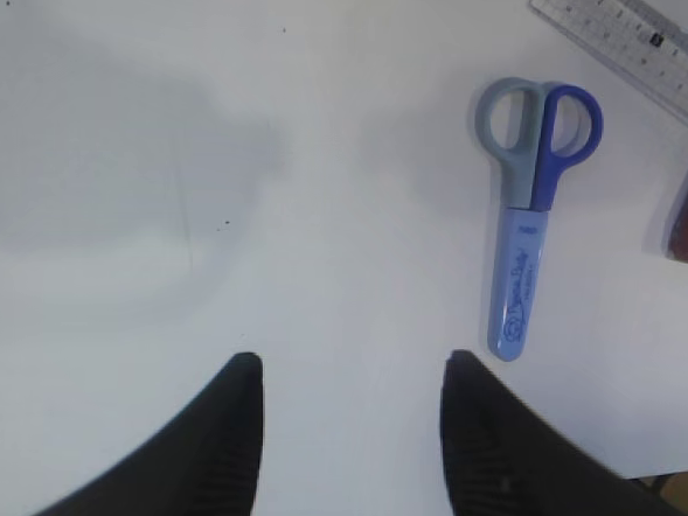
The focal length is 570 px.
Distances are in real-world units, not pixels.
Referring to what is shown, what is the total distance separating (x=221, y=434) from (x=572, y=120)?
221mm

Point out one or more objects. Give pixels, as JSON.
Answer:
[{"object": "clear ruler", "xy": [623, 39]}]

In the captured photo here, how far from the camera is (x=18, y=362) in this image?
233 millimetres

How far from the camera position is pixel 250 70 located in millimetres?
230

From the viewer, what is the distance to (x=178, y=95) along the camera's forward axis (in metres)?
0.23

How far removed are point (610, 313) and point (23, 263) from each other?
254mm

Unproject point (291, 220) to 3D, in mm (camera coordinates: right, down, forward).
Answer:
(-22, -16, 241)

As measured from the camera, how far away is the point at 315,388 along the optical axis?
0.25 m

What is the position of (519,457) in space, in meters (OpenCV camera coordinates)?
(0.024, 0.027, 0.081)

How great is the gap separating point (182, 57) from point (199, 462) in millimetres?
186

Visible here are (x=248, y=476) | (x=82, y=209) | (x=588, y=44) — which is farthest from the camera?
(x=588, y=44)

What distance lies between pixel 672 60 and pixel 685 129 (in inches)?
1.23

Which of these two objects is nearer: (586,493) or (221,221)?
(586,493)

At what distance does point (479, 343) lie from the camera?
0.26m

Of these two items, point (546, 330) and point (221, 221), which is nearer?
point (221, 221)

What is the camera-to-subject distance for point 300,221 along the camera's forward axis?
9.52 inches

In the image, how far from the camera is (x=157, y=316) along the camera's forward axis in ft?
0.78

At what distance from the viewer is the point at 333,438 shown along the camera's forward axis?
0.848ft
